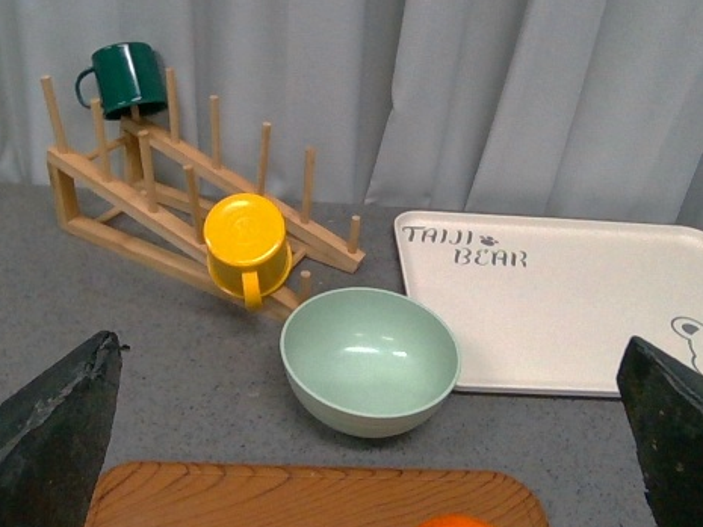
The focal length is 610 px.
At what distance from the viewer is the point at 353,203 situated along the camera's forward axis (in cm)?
75.3

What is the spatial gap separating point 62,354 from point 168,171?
11.49 inches

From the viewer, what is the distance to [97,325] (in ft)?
1.74

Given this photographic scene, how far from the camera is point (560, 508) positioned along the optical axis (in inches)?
16.94

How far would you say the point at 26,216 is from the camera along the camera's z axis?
0.67 meters

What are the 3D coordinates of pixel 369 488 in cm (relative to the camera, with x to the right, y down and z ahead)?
(1.2, 15.2, 41.3)

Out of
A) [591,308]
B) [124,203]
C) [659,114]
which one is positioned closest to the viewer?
[124,203]

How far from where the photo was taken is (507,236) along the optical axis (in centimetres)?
72.7

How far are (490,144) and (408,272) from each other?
0.18 metres

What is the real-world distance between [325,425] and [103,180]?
12.75 inches

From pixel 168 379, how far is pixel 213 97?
12.02 inches

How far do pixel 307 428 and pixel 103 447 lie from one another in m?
0.38

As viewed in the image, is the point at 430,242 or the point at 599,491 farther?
the point at 430,242

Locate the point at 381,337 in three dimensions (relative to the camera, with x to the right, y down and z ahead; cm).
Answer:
(2.5, 6.3, 51.9)

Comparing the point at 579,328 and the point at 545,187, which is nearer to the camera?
the point at 579,328

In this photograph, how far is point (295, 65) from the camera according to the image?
642mm

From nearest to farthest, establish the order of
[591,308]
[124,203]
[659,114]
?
[124,203], [591,308], [659,114]

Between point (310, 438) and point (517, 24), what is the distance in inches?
18.50

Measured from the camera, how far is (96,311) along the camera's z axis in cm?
54.6

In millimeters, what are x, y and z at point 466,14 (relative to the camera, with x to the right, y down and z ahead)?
(119, -259, 627)

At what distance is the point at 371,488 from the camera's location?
413 millimetres

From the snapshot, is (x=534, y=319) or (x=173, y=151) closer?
(x=534, y=319)

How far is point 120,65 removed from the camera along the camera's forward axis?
2.051 feet
